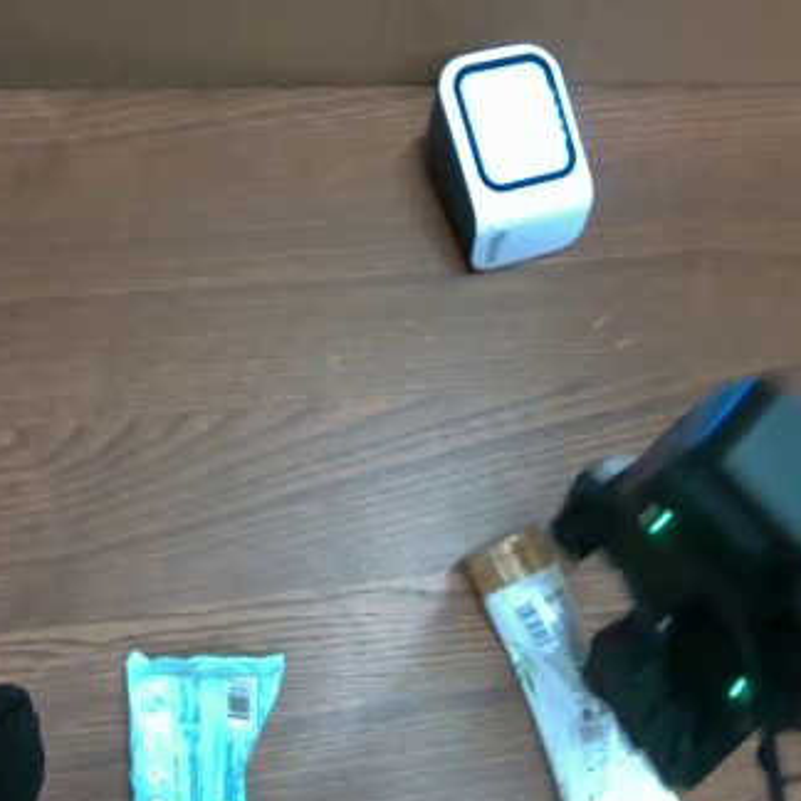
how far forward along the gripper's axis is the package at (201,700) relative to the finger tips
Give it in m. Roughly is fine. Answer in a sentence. Looking down the gripper's axis, the fingertips are behind the package at (201,700) by 0.26 meters.
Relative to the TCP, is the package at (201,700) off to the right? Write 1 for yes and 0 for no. 0
